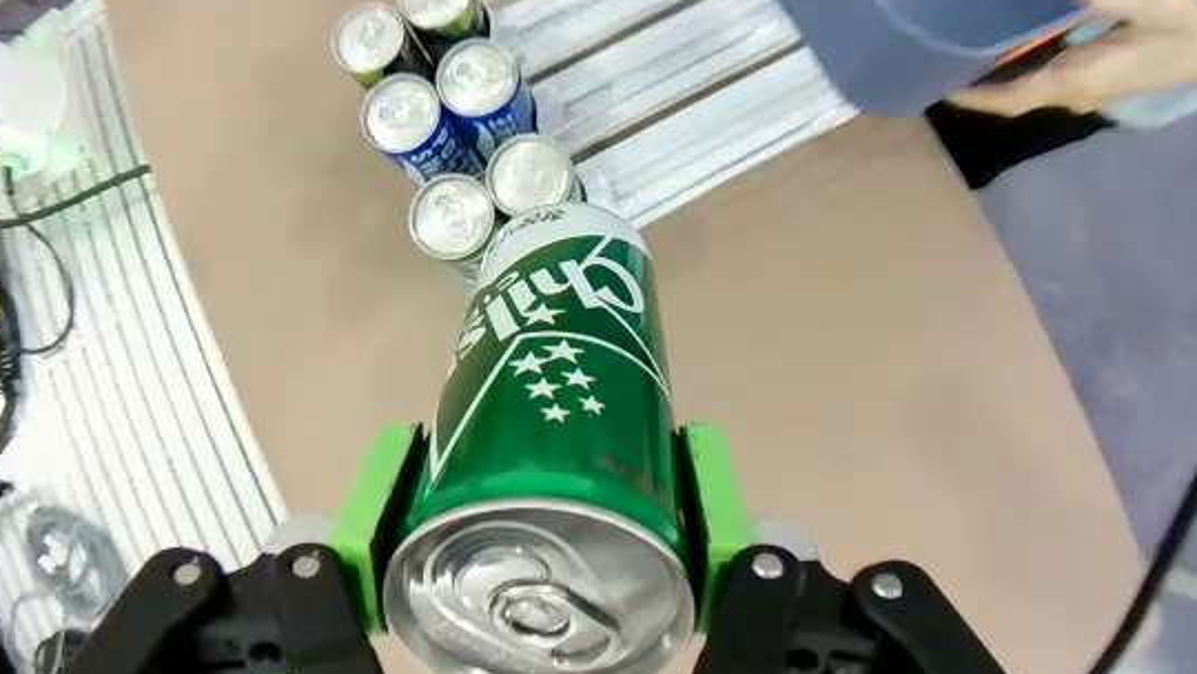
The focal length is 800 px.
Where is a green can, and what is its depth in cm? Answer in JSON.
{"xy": [537, 584], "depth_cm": 10.5}
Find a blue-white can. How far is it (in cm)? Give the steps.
Pixel: (408, 125)
Edges: (389, 154), (448, 115)
Apparent size = sqrt((448 - 389)^2 + (154 - 115)^2) = 71 px
True size ≈ 4.4 cm
Distance from the camera = focal length * true size / apparent size = 800 * 4.4 / 71 = 49.6 cm
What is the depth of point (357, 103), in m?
0.651
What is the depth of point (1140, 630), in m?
0.470
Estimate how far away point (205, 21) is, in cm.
69.3
